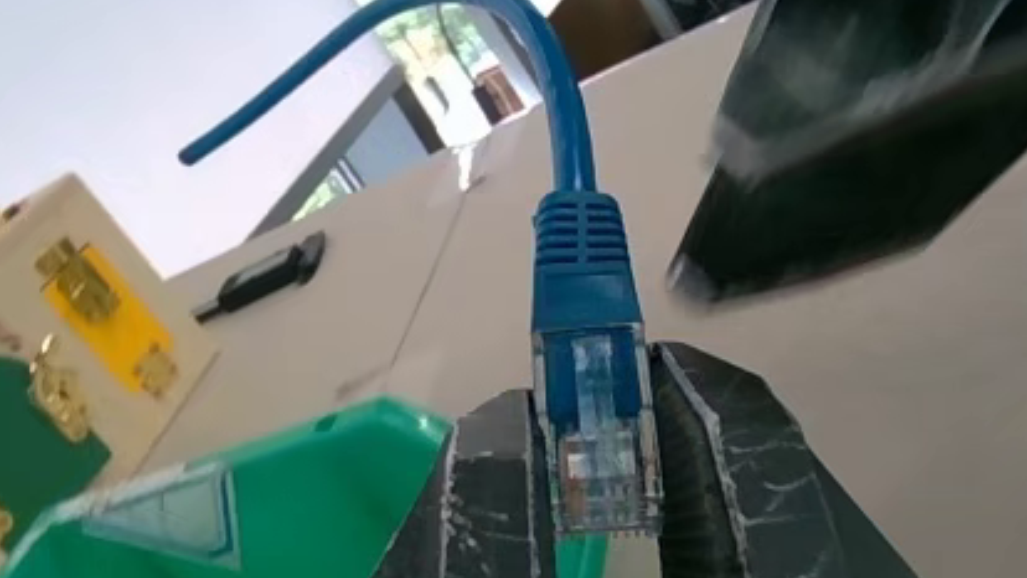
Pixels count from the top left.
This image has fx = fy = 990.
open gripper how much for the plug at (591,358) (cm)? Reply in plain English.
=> The real width of the plug at (591,358) is roughly 1.1 centimeters.
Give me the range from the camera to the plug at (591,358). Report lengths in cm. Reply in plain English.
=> The plug at (591,358) lies at roughly 9.5 centimeters from the camera.
